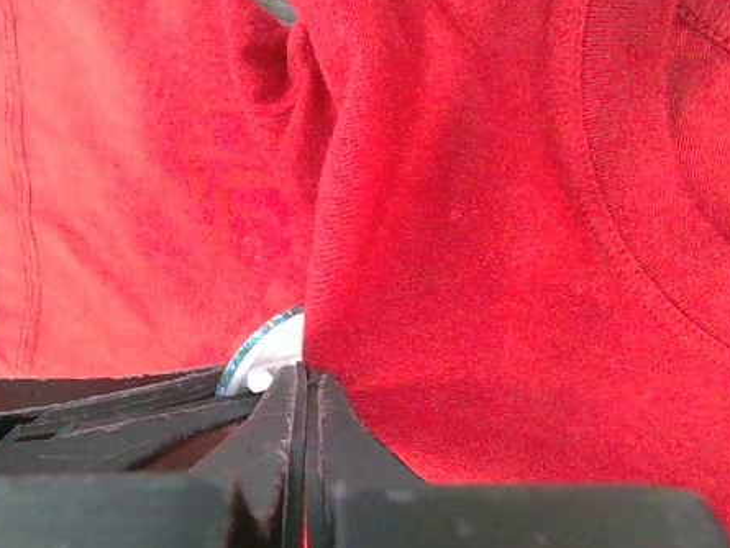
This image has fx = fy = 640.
the spot at pixel (627, 324) observed depth (millimeters): 170
Distance (the spot at pixel (719, 491), the spot at pixel (253, 248)) (millimeters): 154
the spot at pixel (253, 248) depth (from camera) (millimeters): 217
